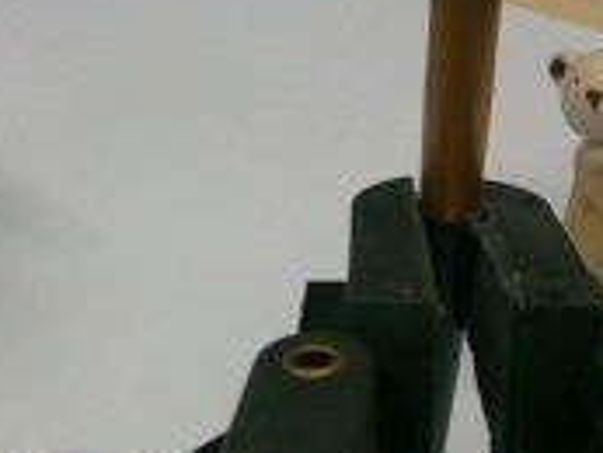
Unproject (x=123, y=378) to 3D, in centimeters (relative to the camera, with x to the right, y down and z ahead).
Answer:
(-5.9, 5.1, 26.3)

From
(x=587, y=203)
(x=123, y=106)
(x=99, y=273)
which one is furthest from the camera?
(x=123, y=106)

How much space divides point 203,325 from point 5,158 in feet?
0.489

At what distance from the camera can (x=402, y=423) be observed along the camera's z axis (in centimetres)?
7.4

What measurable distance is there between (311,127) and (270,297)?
0.100 meters

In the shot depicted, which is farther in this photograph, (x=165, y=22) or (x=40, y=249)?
(x=165, y=22)

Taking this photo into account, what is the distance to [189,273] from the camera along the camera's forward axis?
11.55 inches

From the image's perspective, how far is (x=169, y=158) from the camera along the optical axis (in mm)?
345

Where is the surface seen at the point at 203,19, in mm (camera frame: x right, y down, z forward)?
(-54, -118, 432)

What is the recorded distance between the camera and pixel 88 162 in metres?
0.351

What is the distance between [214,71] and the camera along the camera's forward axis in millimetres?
392

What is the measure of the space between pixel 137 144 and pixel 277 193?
78 mm

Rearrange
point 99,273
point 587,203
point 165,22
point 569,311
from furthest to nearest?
point 165,22 → point 99,273 → point 587,203 → point 569,311

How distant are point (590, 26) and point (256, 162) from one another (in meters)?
0.217

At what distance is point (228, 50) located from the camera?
40.5 cm

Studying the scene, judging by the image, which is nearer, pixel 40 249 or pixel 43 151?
pixel 40 249

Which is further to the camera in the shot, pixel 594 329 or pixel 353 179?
pixel 353 179

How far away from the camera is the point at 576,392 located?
71 millimetres

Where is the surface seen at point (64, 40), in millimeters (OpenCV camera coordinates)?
(-131, -104, 434)

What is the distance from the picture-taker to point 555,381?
0.071m

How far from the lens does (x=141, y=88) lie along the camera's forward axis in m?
0.388

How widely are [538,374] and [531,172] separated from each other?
0.248 meters
